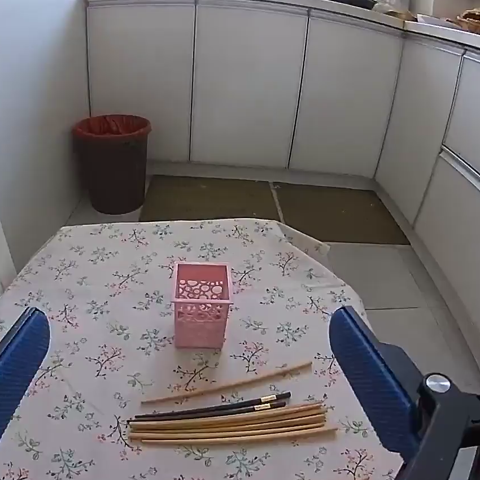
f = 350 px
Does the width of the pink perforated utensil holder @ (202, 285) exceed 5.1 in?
No
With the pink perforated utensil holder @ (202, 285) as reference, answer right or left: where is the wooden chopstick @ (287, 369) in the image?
right
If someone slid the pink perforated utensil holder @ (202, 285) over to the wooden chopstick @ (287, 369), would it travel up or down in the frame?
down
